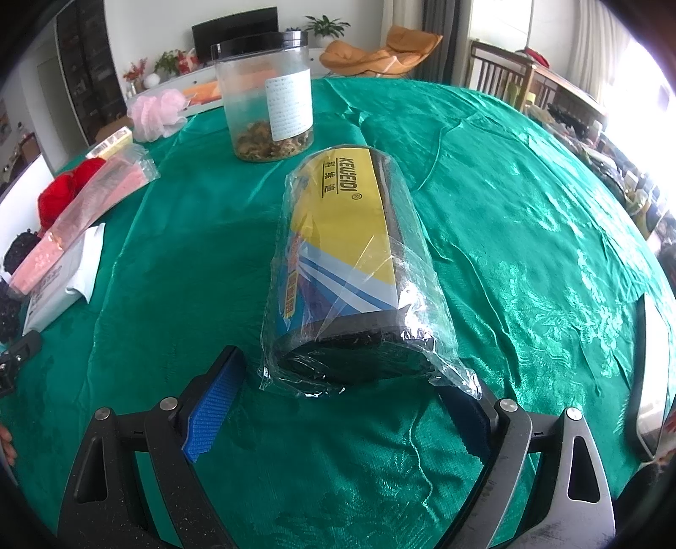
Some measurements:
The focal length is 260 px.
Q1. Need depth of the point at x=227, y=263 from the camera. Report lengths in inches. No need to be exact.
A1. The point at x=227, y=263 sits about 6 inches away.

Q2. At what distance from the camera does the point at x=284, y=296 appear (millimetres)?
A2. I'd say 85 millimetres.

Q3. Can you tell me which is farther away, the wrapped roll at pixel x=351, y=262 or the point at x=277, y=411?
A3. The point at x=277, y=411 is further away.

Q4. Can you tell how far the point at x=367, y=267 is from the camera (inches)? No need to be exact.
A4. The depth is 3 inches.

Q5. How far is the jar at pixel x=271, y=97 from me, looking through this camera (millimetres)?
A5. Roughly 168 millimetres from the viewpoint.

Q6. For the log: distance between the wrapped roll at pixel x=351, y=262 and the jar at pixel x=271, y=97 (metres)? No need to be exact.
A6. 0.18 metres

